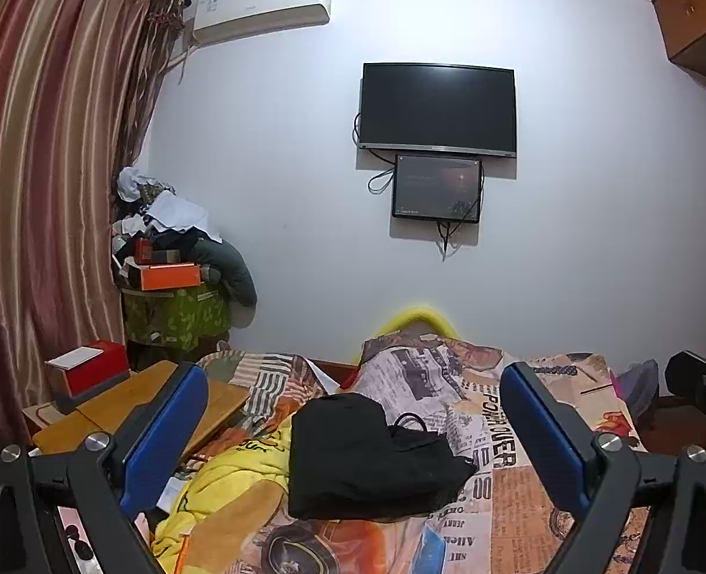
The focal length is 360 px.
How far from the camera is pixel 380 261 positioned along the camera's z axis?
1.695 metres

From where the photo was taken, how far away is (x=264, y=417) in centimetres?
96.7

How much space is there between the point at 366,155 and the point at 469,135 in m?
0.494

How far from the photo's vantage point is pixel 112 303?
58.34 inches

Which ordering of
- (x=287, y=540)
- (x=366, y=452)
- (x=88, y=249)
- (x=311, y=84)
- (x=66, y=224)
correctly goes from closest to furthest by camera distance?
(x=287, y=540) < (x=366, y=452) < (x=66, y=224) < (x=88, y=249) < (x=311, y=84)

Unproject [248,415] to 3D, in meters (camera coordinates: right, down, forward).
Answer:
(-0.294, 0.366, 0.942)

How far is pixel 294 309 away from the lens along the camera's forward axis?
72.14 inches

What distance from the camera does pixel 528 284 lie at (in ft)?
5.111

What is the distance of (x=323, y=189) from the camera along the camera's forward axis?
1.689 metres

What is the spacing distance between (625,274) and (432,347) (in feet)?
4.146

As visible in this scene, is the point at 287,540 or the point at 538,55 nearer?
the point at 287,540

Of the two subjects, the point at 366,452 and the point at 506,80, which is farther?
the point at 506,80

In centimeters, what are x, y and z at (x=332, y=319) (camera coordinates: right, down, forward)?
(-10.4, 16.1, 179.8)

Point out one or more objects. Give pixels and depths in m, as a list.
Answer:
- bed (528, 519): 0.401 m

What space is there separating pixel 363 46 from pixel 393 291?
124.4cm

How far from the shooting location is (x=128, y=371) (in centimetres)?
102.8

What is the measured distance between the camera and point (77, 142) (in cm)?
124.2

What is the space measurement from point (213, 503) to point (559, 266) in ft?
5.421
